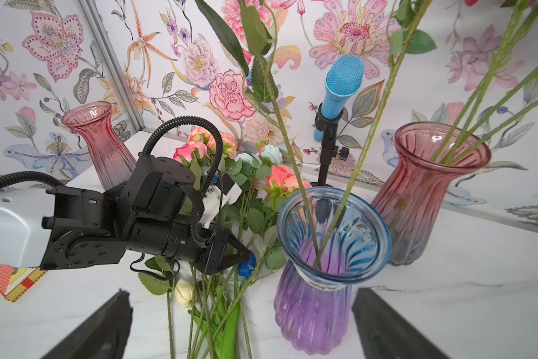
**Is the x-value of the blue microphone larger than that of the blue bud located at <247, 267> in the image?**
Yes

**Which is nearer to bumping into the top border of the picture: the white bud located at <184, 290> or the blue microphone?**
The blue microphone

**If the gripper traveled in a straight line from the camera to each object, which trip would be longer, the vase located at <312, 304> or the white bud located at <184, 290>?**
The white bud

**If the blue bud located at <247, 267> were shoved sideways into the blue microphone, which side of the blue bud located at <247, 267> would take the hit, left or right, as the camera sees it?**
Right

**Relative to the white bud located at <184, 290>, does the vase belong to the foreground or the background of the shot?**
The foreground

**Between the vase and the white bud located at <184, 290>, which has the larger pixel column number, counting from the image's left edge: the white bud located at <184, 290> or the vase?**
The vase

